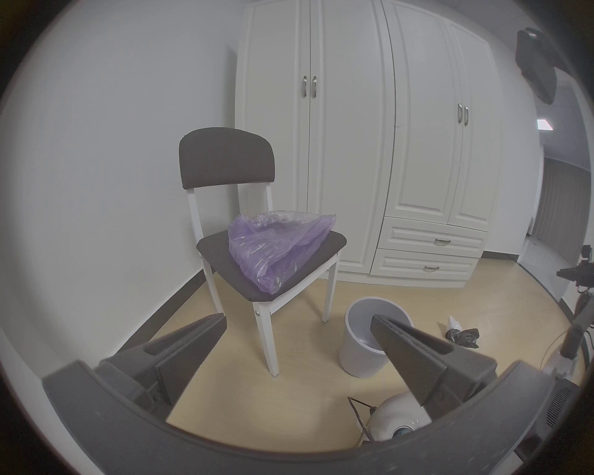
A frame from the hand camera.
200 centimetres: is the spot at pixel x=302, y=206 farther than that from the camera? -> no
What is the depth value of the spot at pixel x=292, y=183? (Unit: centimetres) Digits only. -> 78.6
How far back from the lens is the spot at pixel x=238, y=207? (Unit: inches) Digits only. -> 46.9
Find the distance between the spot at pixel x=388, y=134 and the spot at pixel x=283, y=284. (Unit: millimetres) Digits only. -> 778
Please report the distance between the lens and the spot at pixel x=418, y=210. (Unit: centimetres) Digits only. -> 69.7
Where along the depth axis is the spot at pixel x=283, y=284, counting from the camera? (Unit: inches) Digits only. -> 11.8
